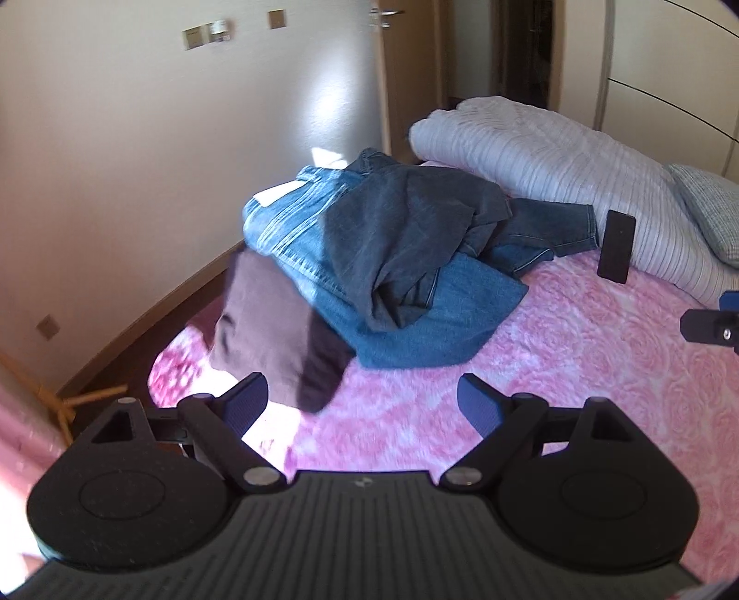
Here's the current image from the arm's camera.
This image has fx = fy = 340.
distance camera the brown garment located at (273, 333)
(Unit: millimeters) approximately 303 millimetres
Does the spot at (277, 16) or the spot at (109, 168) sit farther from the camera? the spot at (277, 16)
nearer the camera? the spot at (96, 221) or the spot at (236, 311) the spot at (236, 311)
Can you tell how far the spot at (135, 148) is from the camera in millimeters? approximately 1053 millimetres
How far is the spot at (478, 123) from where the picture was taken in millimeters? approximately 743 millimetres
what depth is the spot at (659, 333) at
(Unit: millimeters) approximately 513 millimetres
